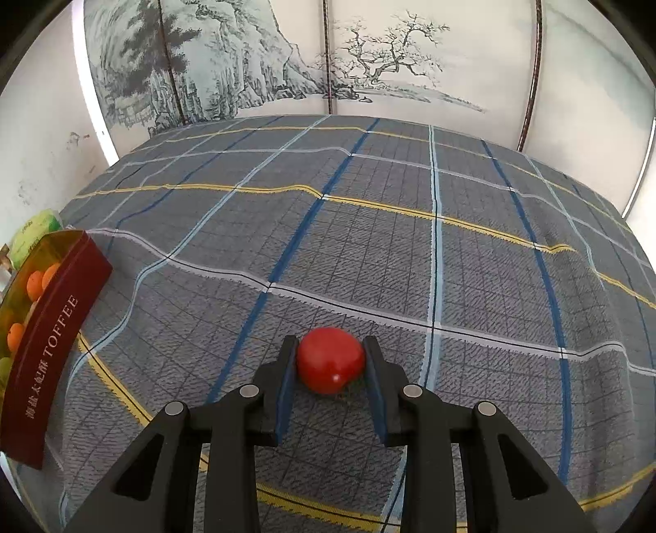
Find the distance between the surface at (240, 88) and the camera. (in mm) 526 mm
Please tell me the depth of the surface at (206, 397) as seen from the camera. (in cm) 11.2 cm
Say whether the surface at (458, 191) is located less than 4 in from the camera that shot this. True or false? false
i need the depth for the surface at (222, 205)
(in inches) 9.0 in
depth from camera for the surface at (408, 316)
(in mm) 142 mm
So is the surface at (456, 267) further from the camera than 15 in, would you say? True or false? false
